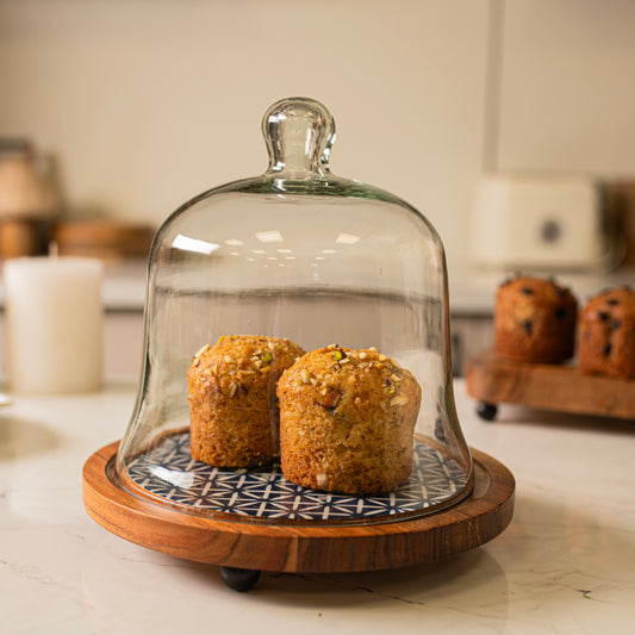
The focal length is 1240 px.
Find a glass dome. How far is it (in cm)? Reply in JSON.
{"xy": [296, 348], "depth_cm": 77.4}
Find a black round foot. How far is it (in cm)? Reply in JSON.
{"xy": [240, 578], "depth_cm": 64.3}
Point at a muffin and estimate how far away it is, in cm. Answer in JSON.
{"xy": [347, 421], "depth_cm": 70.9}
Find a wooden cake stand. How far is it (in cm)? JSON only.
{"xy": [298, 539], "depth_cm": 62.7}
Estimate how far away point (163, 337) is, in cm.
81.9
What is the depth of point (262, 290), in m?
0.779
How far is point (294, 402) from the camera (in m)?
0.727
